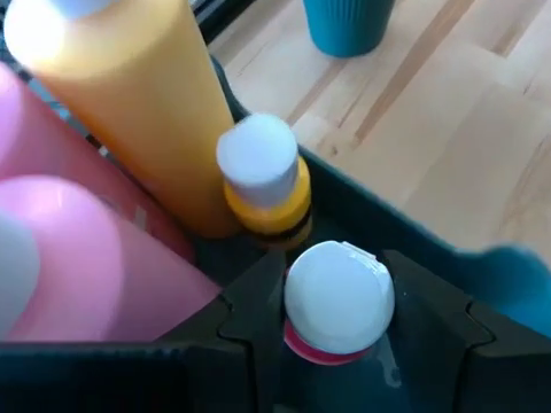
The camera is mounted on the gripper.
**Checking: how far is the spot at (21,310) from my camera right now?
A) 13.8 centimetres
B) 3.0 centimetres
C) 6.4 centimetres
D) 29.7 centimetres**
C

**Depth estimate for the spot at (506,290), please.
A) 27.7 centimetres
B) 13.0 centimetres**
B

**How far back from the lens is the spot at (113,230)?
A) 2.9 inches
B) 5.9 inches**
A

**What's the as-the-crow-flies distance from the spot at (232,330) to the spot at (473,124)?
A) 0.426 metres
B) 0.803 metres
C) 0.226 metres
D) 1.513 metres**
C

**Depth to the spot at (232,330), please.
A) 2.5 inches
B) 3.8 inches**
A

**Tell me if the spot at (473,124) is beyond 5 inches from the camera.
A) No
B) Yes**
B

